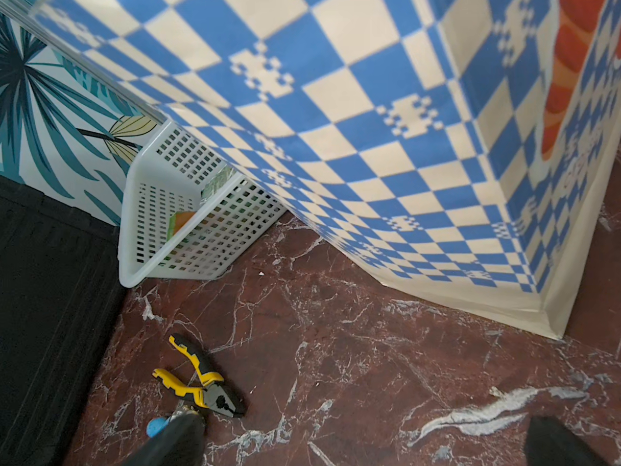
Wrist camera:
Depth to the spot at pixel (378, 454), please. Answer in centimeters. 26.9
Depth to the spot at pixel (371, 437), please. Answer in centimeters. 27.8
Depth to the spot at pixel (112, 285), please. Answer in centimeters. 64.1
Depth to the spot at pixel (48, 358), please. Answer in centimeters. 56.4
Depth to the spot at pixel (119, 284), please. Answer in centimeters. 64.7
